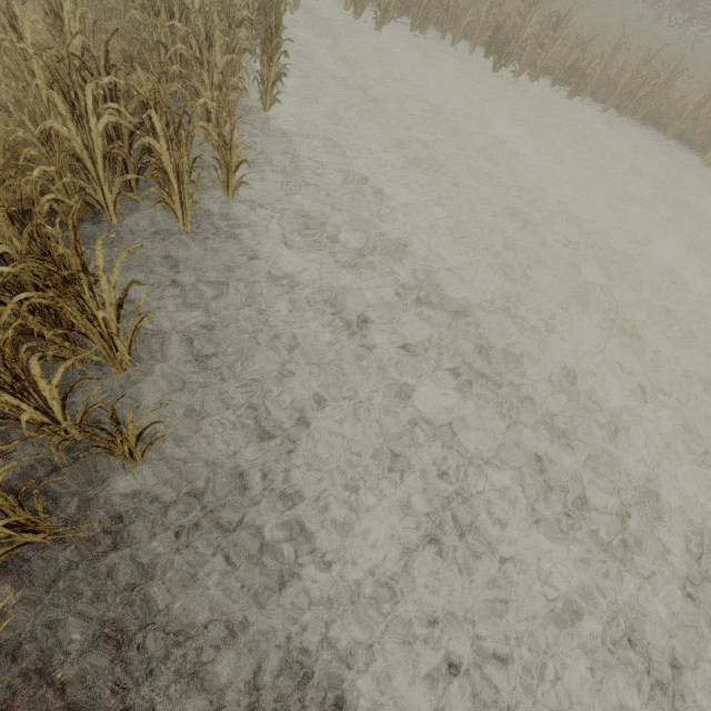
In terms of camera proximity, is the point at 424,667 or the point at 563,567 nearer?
the point at 424,667

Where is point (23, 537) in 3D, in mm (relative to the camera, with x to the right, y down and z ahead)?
(-2449, 1341, 2625)

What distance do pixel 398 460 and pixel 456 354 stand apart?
1981 mm

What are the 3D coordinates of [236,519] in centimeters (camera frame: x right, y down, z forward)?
(-115, 158, 342)

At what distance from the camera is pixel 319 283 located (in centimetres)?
532

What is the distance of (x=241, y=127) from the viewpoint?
22.5 feet

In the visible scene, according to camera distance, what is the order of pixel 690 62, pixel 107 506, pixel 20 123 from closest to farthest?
pixel 107 506 < pixel 20 123 < pixel 690 62

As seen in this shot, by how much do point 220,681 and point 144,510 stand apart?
4.96ft

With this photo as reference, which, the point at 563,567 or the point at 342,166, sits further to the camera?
the point at 342,166

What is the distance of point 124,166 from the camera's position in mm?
4785

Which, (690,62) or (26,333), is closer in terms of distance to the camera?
(26,333)

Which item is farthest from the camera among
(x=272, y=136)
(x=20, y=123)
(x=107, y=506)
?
(x=272, y=136)

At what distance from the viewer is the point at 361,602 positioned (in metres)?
3.36

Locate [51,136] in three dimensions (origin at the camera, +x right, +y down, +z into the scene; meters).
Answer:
(-3.38, -2.44, 3.95)

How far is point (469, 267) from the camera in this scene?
261 inches

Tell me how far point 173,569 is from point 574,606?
4168mm

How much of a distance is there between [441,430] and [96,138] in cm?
520

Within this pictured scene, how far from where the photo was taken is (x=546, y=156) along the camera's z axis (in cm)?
1055

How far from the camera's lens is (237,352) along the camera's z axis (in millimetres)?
4348

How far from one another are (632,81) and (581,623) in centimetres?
1666

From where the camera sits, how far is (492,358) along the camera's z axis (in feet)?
18.2

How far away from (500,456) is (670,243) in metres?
9.52

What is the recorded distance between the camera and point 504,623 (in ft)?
11.8
